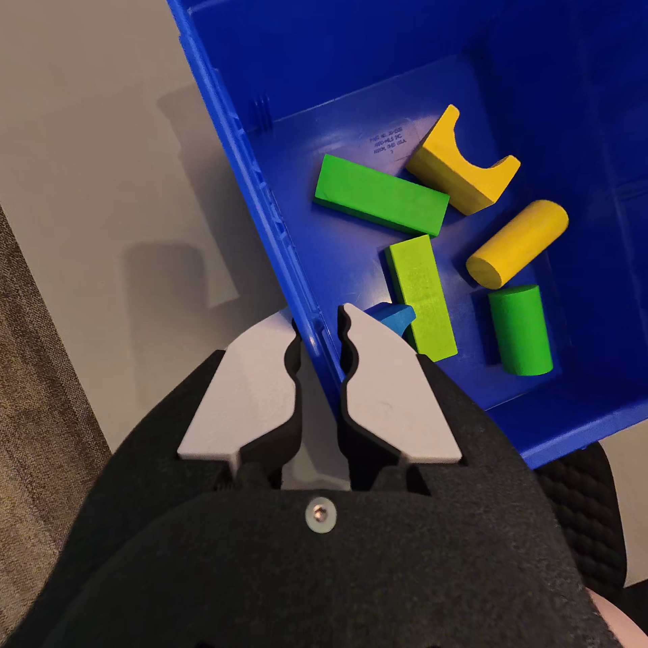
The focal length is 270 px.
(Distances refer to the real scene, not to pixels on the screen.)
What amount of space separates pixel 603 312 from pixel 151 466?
10.77 inches

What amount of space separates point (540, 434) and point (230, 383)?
8.23 inches

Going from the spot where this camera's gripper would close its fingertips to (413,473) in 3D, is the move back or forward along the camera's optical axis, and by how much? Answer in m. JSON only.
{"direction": "back", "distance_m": 0.082}

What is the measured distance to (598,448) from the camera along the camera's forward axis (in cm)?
22.2

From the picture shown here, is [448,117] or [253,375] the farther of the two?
[448,117]

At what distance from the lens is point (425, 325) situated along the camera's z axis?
0.189 m

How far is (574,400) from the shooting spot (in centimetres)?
20.1

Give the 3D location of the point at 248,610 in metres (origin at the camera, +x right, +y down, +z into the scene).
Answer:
(-0.011, 0.041, 0.039)

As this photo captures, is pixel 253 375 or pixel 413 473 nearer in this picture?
pixel 413 473

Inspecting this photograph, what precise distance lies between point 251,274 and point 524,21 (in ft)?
0.765

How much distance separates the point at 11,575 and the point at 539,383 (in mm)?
1657

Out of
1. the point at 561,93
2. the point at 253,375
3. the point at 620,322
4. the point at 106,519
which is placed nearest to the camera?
the point at 106,519

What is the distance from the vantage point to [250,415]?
0.236ft

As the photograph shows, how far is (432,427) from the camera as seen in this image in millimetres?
70

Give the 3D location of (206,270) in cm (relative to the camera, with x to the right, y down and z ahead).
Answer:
(-8.5, -3.8, 19.6)

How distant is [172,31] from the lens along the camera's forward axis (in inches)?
6.98

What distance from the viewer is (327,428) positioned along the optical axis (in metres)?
0.217

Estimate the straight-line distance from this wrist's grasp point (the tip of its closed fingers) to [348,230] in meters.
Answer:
0.080

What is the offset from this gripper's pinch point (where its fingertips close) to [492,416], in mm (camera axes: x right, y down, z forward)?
(131, 79, 66)

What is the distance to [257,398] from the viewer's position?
77 mm

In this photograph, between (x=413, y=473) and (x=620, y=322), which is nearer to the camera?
(x=413, y=473)

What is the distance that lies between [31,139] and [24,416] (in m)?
1.138

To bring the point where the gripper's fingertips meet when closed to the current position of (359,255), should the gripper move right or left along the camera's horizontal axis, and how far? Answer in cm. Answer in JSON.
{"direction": "right", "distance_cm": 2.7}

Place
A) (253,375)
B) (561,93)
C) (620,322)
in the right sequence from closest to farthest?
(253,375) < (561,93) < (620,322)

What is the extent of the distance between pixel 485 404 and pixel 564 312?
0.317ft

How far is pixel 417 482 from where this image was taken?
2.40 inches

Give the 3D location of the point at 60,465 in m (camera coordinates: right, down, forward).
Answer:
(-0.881, 0.473, 0.910)
